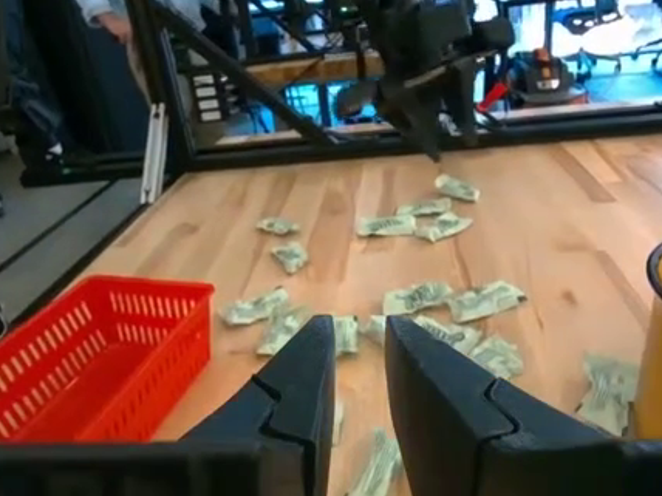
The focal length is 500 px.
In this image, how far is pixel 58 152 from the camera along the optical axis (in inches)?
30.86

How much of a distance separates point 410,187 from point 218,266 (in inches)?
9.77

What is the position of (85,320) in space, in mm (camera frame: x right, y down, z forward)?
(-179, 53, 363)

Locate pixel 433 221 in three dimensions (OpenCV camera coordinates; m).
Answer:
(0.101, -0.026, 0.502)

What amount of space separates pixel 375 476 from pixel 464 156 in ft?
1.644

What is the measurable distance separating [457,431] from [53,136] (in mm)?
847

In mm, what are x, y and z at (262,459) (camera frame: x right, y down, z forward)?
(-5, 15, 35)

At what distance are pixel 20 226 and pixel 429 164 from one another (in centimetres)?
296.5

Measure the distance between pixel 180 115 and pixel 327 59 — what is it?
95.3 cm

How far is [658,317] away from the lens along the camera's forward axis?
225 mm

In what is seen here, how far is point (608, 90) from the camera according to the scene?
307.9 cm

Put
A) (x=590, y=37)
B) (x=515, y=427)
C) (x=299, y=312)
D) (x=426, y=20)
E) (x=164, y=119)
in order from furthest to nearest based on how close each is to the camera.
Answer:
(x=590, y=37), (x=164, y=119), (x=426, y=20), (x=299, y=312), (x=515, y=427)

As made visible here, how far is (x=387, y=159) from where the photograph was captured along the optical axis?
2.281ft

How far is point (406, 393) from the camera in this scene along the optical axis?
90 mm

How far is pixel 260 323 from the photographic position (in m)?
0.390

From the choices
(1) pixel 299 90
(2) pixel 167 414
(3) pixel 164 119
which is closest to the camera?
(2) pixel 167 414

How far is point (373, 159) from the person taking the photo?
70.3 centimetres

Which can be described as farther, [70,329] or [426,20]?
[426,20]

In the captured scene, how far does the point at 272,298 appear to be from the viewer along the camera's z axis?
41.7cm

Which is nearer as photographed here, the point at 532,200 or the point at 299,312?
the point at 299,312

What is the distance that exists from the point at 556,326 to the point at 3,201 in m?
3.808

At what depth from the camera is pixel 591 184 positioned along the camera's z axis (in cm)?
54.1

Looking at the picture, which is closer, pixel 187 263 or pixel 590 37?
pixel 187 263
